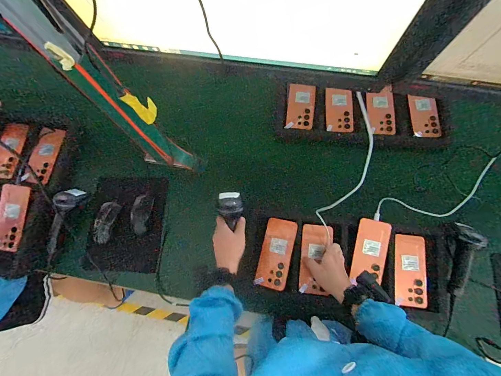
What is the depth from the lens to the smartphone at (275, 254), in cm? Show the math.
Edge pixels: (283, 219), (269, 288)
Actual size parallel to the image plane ≈ 17.7 cm
Size in the image = √((283 - 269)² + (288 - 219)²) = 70 px
Focal length ≈ 270 px
Depth = focal length · actual size / size in the image = 270 · 17.7 / 70 = 68.3 cm
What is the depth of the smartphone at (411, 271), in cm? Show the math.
Edge pixels: (411, 235), (411, 307)
Actual size parallel to the image plane ≈ 17.7 cm
Size in the image = 307 - 235 = 72 px
Depth = focal length · actual size / size in the image = 270 · 17.7 / 72 = 66.4 cm
